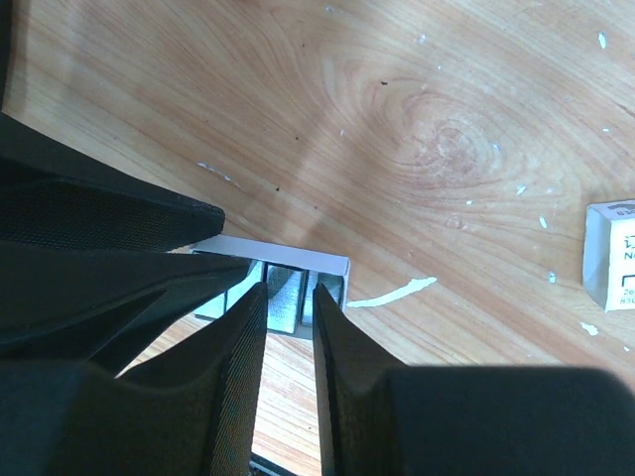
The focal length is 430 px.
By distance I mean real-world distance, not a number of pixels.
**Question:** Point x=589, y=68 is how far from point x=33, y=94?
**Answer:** 178 millimeters

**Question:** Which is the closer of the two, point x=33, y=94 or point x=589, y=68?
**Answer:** point x=589, y=68

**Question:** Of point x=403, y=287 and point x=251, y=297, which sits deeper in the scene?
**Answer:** point x=403, y=287

